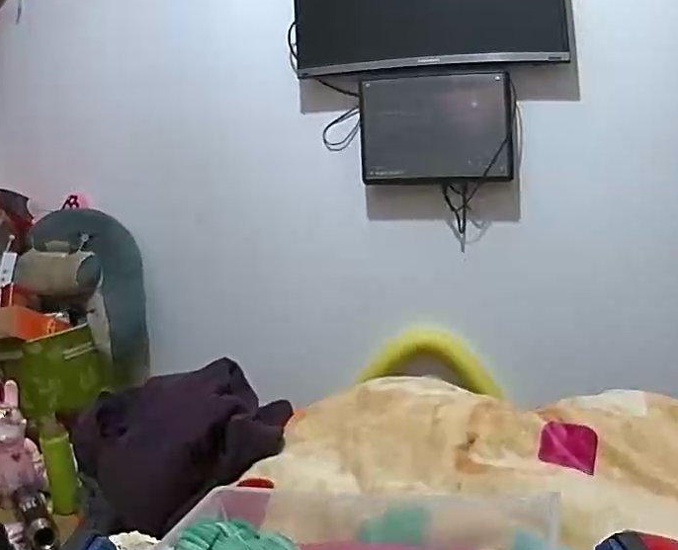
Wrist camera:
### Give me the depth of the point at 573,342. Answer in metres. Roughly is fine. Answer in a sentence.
I'd say 1.6 m.

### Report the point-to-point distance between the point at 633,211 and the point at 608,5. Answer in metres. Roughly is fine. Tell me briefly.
Around 0.6 m.

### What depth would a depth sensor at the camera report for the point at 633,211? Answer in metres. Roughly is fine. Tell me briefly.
Roughly 1.5 m from the viewpoint.

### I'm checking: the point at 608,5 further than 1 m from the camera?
yes

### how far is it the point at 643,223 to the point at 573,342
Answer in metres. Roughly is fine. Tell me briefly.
About 0.4 m.

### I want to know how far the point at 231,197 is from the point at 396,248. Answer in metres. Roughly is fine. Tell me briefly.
About 0.5 m apart.

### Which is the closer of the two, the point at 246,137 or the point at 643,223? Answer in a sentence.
Pretty sure it's the point at 643,223.

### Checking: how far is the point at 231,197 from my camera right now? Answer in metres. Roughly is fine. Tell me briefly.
Looks like 1.8 m.

